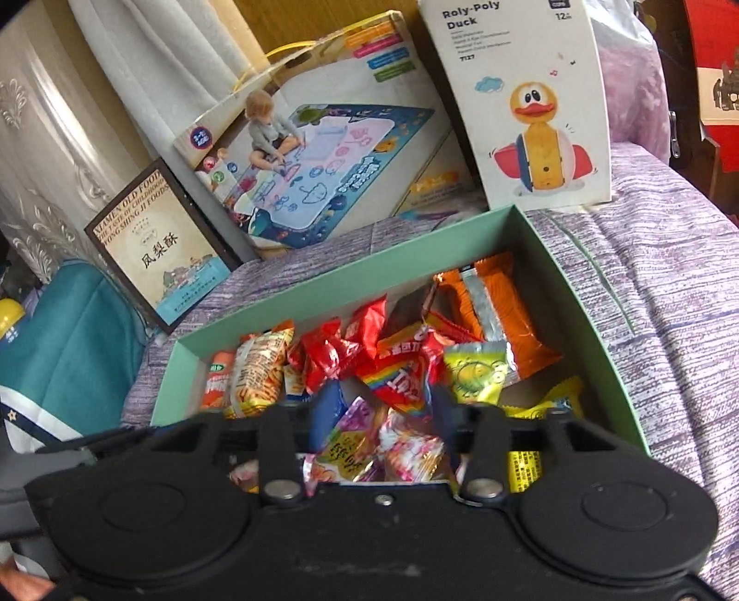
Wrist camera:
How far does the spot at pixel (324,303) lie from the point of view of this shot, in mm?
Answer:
around 316 mm
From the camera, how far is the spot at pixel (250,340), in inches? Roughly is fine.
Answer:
around 12 in
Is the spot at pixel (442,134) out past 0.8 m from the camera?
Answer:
no
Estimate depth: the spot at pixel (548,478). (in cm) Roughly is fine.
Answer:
around 5 cm
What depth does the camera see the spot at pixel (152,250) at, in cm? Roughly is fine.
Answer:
around 43 cm
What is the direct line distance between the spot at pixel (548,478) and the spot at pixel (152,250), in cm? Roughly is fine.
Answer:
around 54 cm
